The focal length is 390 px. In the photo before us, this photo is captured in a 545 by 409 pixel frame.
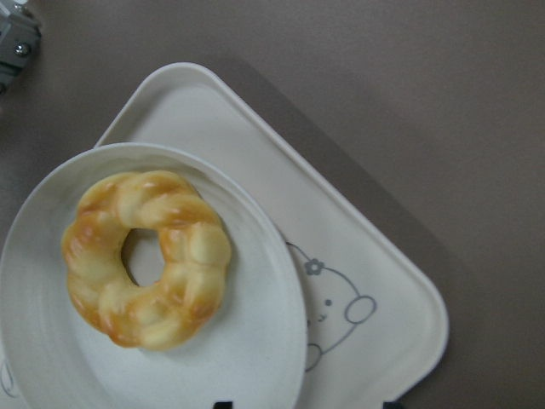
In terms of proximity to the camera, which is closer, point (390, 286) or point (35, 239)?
point (390, 286)

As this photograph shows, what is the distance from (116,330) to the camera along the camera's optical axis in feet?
0.699

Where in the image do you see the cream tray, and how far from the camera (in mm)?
(375, 256), 196 mm

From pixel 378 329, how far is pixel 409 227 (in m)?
0.053

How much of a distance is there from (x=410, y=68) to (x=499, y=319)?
0.414 ft

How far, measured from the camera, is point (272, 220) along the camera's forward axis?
21.0 cm

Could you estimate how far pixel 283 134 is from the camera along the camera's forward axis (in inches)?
8.28

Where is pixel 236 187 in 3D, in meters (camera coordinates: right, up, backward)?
(-0.020, 0.008, -0.207)

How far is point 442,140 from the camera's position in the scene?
18.7 cm

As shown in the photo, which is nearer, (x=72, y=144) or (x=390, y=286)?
(x=390, y=286)

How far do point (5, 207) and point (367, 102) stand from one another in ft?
0.841

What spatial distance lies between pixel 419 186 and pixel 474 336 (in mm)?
76

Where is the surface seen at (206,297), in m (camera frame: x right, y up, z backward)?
(-0.034, -0.048, -0.198)

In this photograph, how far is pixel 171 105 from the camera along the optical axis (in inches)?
9.01

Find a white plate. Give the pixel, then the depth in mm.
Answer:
(256, 359), 216 mm

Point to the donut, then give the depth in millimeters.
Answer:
(146,256), 238 millimeters

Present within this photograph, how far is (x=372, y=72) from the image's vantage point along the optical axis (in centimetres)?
19.6

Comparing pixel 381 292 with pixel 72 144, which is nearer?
pixel 381 292

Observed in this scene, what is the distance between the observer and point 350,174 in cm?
20.0

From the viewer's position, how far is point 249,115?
20.8cm
